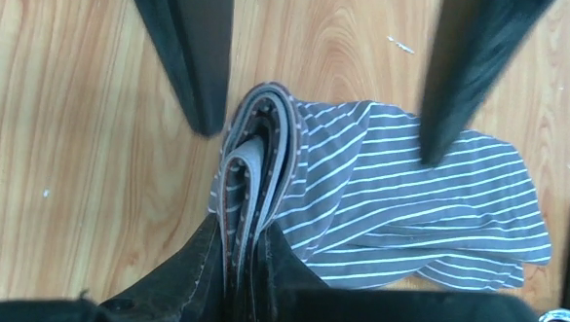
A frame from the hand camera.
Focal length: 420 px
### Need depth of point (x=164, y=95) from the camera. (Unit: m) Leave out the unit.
0.18

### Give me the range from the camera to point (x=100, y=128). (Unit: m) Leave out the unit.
0.16

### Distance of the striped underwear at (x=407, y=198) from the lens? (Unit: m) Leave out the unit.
0.23

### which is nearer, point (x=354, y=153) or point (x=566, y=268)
point (x=354, y=153)

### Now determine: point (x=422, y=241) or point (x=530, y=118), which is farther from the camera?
point (x=530, y=118)

